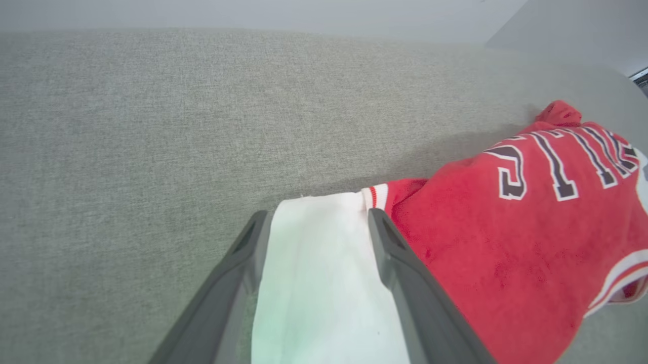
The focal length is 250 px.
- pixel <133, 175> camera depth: 6.5in
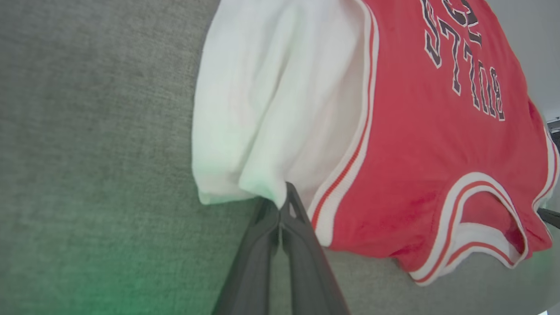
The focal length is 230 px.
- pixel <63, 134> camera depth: 2.9in
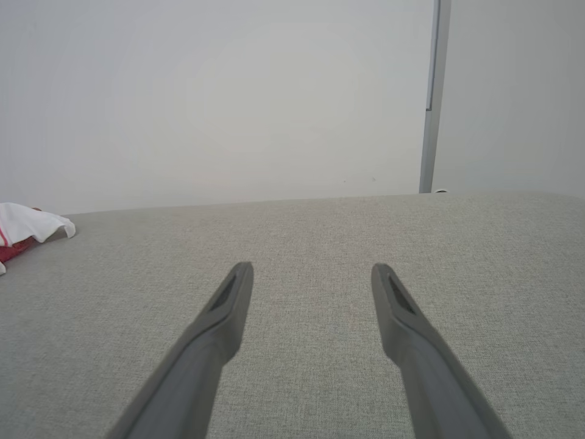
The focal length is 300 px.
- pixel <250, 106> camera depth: 24.3in
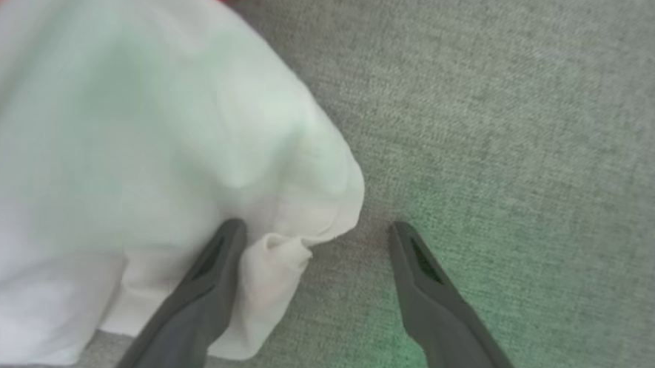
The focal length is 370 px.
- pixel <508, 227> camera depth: 4.0in
